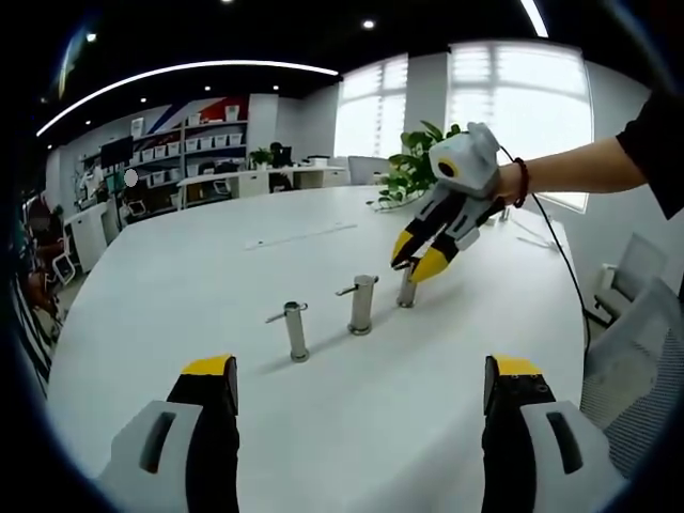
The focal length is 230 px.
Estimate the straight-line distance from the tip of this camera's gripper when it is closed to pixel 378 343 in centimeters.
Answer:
11.8

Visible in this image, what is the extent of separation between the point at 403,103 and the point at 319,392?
359.7cm

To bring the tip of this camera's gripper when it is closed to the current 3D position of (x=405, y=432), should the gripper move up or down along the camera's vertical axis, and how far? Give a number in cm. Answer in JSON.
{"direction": "down", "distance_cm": 7.6}

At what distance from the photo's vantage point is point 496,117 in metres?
1.752

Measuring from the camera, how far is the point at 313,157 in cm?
372.1

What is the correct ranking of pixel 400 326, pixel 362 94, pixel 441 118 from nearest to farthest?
pixel 400 326, pixel 441 118, pixel 362 94

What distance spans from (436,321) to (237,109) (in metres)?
5.528

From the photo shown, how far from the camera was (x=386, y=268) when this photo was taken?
1.256 feet

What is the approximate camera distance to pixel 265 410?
0.144 metres

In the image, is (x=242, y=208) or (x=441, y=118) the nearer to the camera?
(x=242, y=208)

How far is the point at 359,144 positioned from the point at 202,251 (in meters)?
3.845

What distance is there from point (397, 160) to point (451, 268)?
0.562 m

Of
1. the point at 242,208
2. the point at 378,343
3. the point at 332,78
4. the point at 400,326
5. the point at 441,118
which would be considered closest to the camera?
the point at 378,343

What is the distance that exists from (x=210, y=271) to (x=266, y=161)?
10.338 ft

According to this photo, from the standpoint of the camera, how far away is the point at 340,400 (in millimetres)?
164

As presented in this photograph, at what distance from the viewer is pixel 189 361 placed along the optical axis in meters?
0.169

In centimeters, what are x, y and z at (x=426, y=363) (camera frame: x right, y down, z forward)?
(7.1, 10.3, 20.2)

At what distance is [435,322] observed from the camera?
26.2 cm

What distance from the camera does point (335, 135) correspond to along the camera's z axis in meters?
4.083

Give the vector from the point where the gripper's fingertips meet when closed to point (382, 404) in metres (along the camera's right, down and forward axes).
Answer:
(0.018, 0.062, 0.046)

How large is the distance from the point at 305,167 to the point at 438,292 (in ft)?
10.948

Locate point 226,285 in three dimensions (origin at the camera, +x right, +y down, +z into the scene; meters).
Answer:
(-0.195, 0.038, 0.300)

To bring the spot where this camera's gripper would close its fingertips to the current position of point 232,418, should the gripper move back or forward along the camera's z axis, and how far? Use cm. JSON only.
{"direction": "back", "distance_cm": 5.1}

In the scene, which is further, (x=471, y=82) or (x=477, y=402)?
(x=471, y=82)

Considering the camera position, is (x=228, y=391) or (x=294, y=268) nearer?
(x=228, y=391)

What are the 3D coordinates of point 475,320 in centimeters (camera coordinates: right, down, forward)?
(15.8, 7.9, 26.4)

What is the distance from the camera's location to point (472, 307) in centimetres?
29.0
